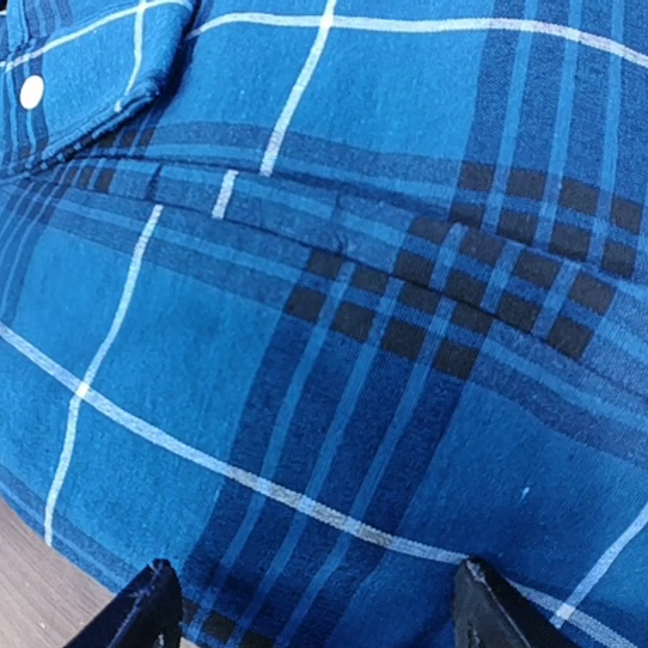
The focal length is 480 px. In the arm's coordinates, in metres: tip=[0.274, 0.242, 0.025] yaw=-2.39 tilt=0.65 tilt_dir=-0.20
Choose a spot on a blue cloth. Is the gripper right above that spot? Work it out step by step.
Blue cloth: at (325, 301)
Spot straight below the gripper: (324, 583)
Offset right in the picture ≈ 0.002 m
Offset up in the picture ≈ 0.062 m
Picture right, in the arm's axes = (cos(yaw), sin(yaw)) = (cos(-2.39), sin(-2.39)) = (-0.731, -0.683)
Picture up, in the arm's axes = (-sin(yaw), cos(yaw)) = (0.683, -0.731)
Move = offset right × picture right + offset up × picture up = 0.002 × (-0.731, -0.683) + 0.062 × (0.683, -0.731) = (0.041, -0.047) m
New position = tip + move = (0.274, 0.242) + (0.041, -0.047) = (0.315, 0.195) m
Length of the move = √(0.041² + (-0.047)²) = 0.062 m
Lined up (within 0.02 m)? 0.062 ≥ 0.02, so no
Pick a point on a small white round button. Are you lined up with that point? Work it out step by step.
Small white round button: at (31, 90)
Spot straight below the gripper: (324, 583)
Offset right in the picture ≈ -0.106 m
Offset up in the picture ≈ 0.149 m
Picture right, in the arm's axes = (cos(yaw), sin(yaw)) = (cos(-2.39), sin(-2.39)) = (-0.731, -0.683)
Picture up, in the arm's axes = (-sin(yaw), cos(yaw)) = (0.683, -0.731)
Move = offset right × picture right + offset up × picture up = -0.106 × (-0.731, -0.683) + 0.149 × (0.683, -0.731) = (0.179, -0.037) m
New position = tip + move = (0.274, 0.242) + (0.179, -0.037) = (0.453, 0.205) m
Length of the move = √(0.179² + (-0.037)²) = 0.183 m
Lined up (within 0.02 m)? 0.183 ≥ 0.02, so no
